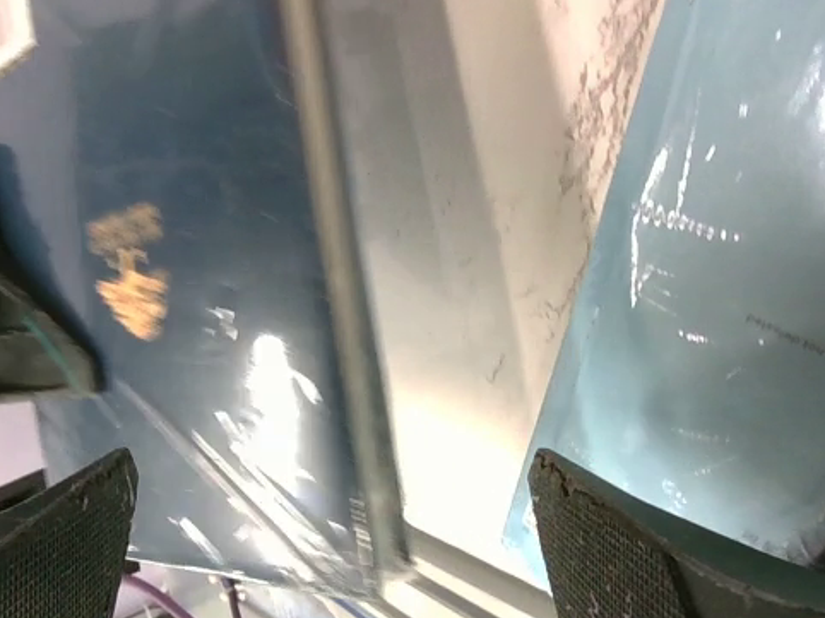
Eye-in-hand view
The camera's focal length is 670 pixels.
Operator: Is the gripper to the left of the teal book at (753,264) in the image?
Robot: Yes.
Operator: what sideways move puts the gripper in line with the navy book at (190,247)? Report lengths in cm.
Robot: Roughly 3.5 centimeters left.
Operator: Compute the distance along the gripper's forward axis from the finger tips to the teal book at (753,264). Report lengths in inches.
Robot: 1.0 inches forward.
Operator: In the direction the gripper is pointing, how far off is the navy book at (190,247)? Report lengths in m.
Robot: 0.052 meters in the pointing direction.
